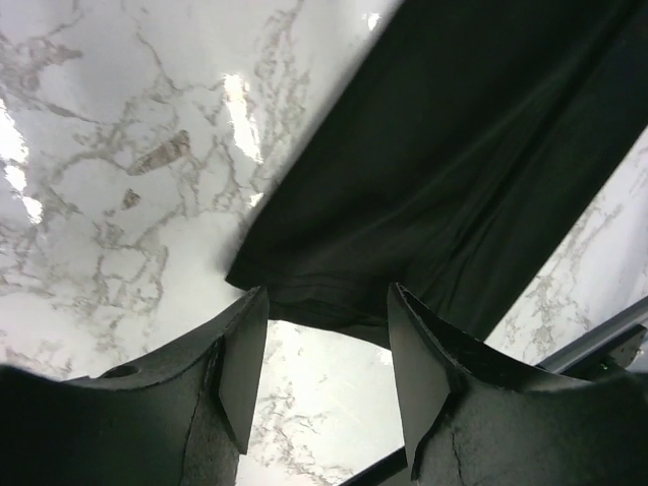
From the viewpoint of this photo, pixel [499, 199] is 25.1cm away.
Seen from the camera, pixel [129, 134] lies at a depth of 14.6cm.
Pixel [183, 330] appears at a camera distance of 19.3cm.
The 3D distance between pixel [97, 290] and pixel [415, 274] comes to 17.2cm.
Pixel [97, 290] sits 16.5cm from the camera.
Of pixel [333, 90] and pixel [525, 76], the lower depth value goes to pixel [333, 90].
The depth of pixel [415, 274] is 24.8cm.
A straight line from pixel [183, 330] to pixel [525, 76] would be 22.5cm long.
